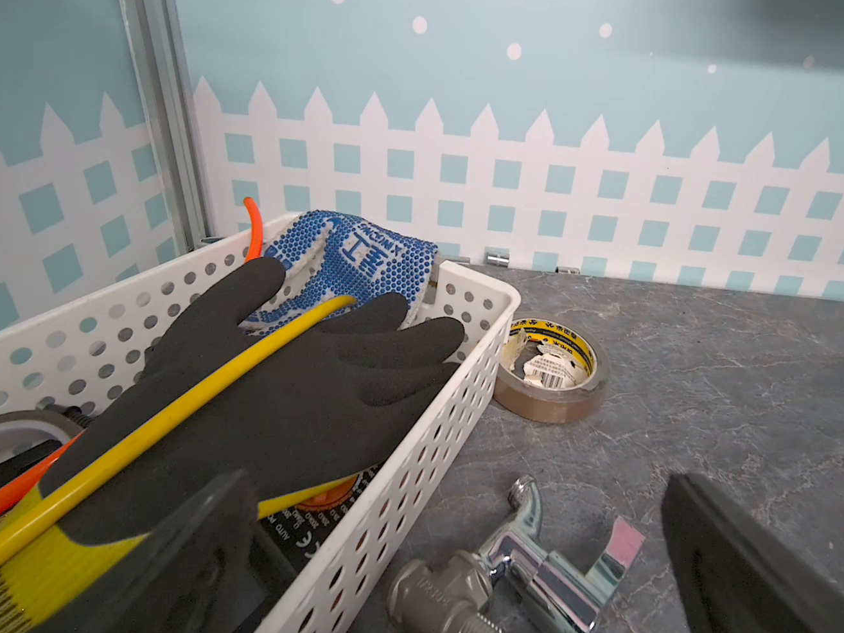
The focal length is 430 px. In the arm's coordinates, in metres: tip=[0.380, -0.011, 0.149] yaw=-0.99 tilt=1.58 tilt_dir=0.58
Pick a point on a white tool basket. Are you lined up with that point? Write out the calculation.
White tool basket: pixel (483, 298)
Spot straight below the gripper: below the picture
Gap right in the picture ≈ 0.027 m
Gap up in the picture ≈ 0.188 m
Picture right, in the arm's axes = (cos(yaw), sin(yaw)) = (cos(-0.99), sin(-0.99)) = (0.549, -0.836)
Picture up, in the arm's axes = (-sin(yaw), cos(yaw)) = (0.836, 0.549)
Move = gap right × picture right + gap up × picture up = 0.027 × (0.549, -0.836) + 0.188 × (0.836, 0.549) = (0.172, 0.081) m
New position = tip + move = (0.380, -0.011) + (0.172, 0.081) = (0.552, 0.070) m
Length of the move = √(0.172² + 0.081²) = 0.190 m
Lined up (within 0.02 m)? 0.190 ≥ 0.02, so no
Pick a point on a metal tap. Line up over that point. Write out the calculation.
Metal tap: pixel (521, 579)
Spot straight below the gripper: below the picture
Gap right in the picture ≈ 0.041 m
Gap up in the picture ≈ 0.053 m
Picture right, in the arm's axes = (cos(yaw), sin(yaw)) = (cos(-0.99), sin(-0.99)) = (0.549, -0.836)
Picture up, in the arm's axes = (-sin(yaw), cos(yaw)) = (0.836, 0.549)
Move = gap right × picture right + gap up × picture up = 0.041 × (0.549, -0.836) + 0.053 × (0.836, 0.549) = (0.067, -0.005) m
New position = tip + move = (0.380, -0.011) + (0.067, -0.005) = (0.447, -0.016) m
Length of the move = √(0.067² + (-0.005)²) = 0.067 m
Already lined up (within 0.02 m)? 0.067 ≥ 0.02, so no
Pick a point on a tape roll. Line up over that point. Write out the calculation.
Tape roll: pixel (552, 373)
Spot straight below the gripper: below the picture
Gap right in the picture ≈ 0.086 m
Gap up in the picture ≈ 0.196 m
Picture right, in the arm's axes = (cos(yaw), sin(yaw)) = (cos(-0.99), sin(-0.99)) = (0.549, -0.836)
Picture up, in the arm's axes = (-sin(yaw), cos(yaw)) = (0.836, 0.549)
Move = gap right × picture right + gap up × picture up = 0.086 × (0.549, -0.836) + 0.196 × (0.836, 0.549) = (0.211, 0.036) m
New position = tip + move = (0.380, -0.011) + (0.211, 0.036) = (0.591, 0.025) m
Length of the move = √(0.211² + 0.036²) = 0.214 m
Already lined up (within 0.02 m)? 0.214 ≥ 0.02, so no
